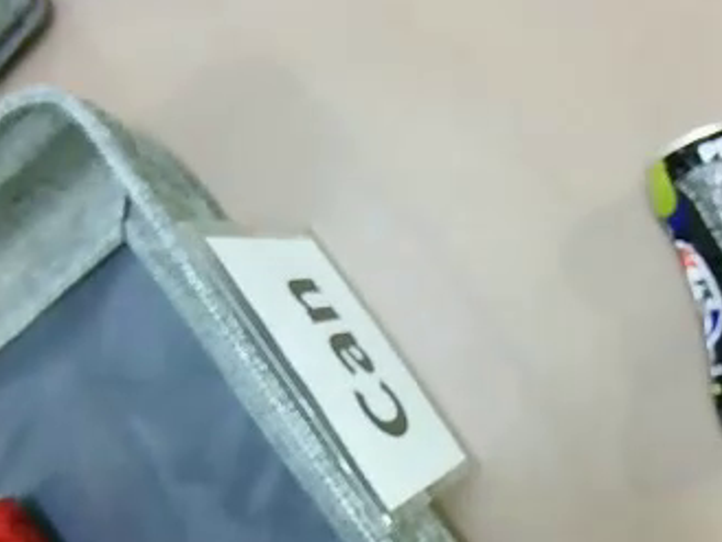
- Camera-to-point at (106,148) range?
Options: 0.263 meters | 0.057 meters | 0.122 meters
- 0.263 meters
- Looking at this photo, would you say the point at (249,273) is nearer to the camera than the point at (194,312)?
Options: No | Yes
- Yes
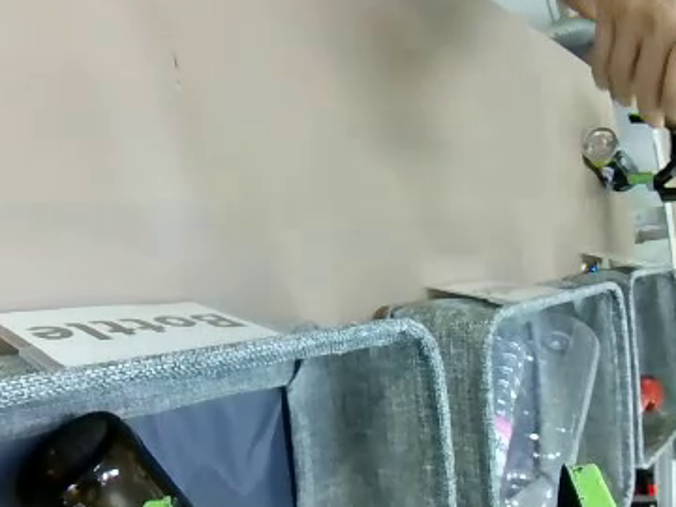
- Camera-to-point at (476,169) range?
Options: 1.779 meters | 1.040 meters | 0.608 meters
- 0.608 meters
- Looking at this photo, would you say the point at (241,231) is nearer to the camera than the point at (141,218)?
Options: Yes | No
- No
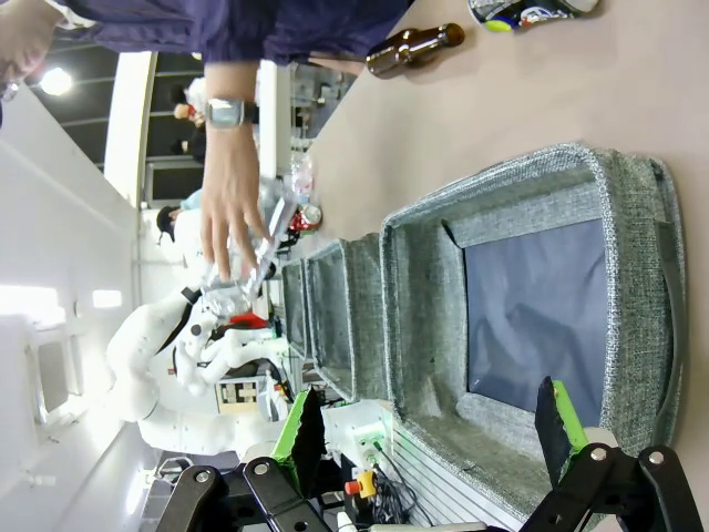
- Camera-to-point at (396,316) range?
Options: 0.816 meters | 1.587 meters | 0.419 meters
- 0.419 meters
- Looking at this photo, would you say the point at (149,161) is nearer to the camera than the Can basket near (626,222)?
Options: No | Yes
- No
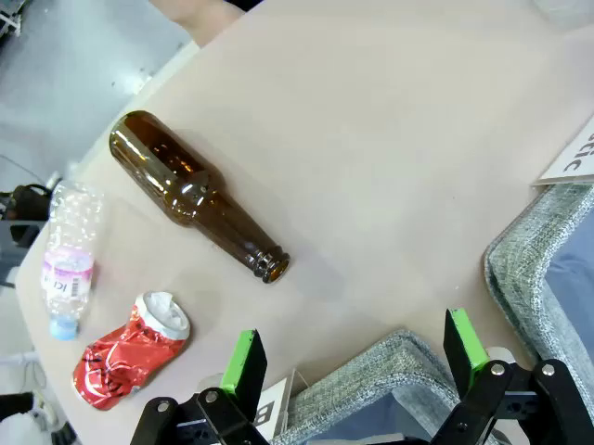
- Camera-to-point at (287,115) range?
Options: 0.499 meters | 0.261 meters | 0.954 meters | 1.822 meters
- 0.261 meters
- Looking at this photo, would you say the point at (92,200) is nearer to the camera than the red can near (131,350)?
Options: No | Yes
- No
